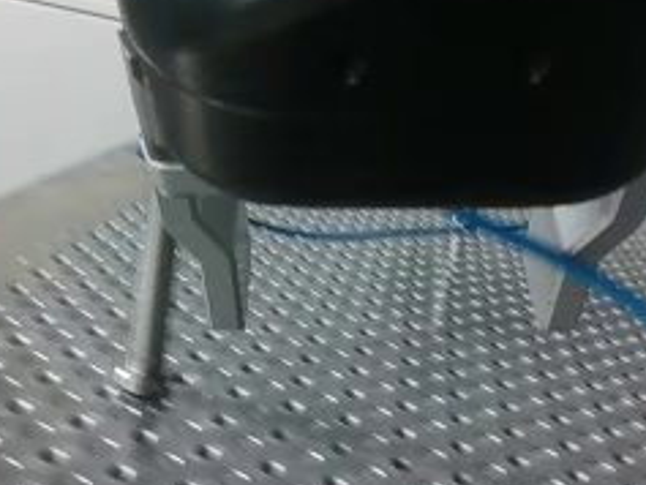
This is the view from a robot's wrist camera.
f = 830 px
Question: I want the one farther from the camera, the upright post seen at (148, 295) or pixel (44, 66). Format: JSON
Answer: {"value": "pixel (44, 66)"}

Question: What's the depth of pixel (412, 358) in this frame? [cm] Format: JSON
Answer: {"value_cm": 34.6}

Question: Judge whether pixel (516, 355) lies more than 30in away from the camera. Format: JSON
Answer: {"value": false}

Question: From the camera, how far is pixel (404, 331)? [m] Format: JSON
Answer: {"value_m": 0.372}

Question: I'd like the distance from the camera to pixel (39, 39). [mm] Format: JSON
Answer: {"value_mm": 1204}

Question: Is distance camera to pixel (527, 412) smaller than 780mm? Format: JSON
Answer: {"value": true}

